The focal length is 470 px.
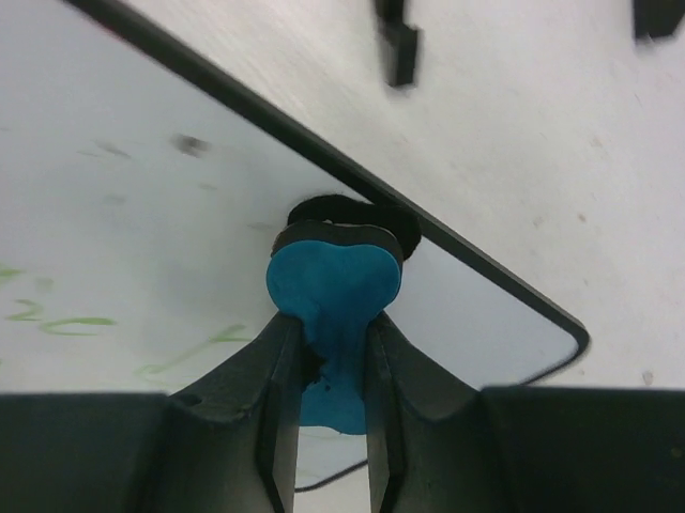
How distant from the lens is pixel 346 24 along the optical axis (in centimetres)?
24.5

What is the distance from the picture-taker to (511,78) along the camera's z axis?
0.863 ft

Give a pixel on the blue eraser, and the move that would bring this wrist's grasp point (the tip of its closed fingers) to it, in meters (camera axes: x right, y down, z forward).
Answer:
(336, 280), offset (0.002, -0.012, -0.026)

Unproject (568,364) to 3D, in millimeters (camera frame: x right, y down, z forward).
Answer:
(152, 73, 309)

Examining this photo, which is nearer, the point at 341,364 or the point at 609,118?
the point at 341,364

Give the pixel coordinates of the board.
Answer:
(52, 182)

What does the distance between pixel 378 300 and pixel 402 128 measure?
0.16m

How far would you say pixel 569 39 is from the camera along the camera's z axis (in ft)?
0.86

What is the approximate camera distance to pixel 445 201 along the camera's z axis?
273mm

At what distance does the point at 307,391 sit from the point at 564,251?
22.0 cm

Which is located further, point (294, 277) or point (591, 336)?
point (591, 336)

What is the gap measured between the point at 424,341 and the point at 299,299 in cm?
18.0

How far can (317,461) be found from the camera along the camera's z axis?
29.3 cm

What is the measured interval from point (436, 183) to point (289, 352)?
188 millimetres

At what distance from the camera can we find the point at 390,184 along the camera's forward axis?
0.874 feet

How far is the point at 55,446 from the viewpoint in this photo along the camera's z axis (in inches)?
1.22

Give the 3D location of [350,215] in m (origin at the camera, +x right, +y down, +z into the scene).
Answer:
(0.002, -0.012, 0.135)

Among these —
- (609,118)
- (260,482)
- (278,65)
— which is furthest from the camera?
(609,118)

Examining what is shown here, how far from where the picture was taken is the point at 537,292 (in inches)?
11.59
